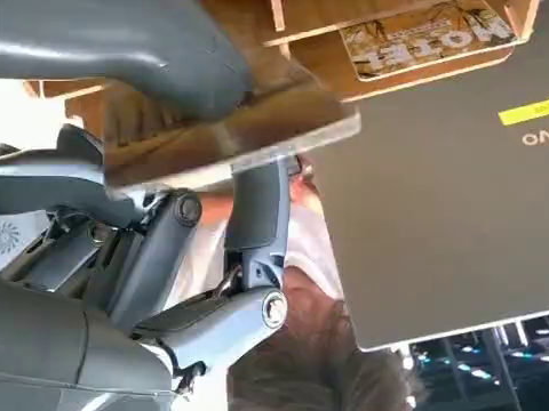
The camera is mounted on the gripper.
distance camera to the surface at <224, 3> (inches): 8.0
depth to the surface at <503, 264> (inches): 12.2
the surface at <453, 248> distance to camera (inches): 12.7
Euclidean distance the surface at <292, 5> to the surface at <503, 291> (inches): 8.2
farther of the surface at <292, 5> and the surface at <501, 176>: surface at <501, 176>
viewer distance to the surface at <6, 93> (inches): 14.9
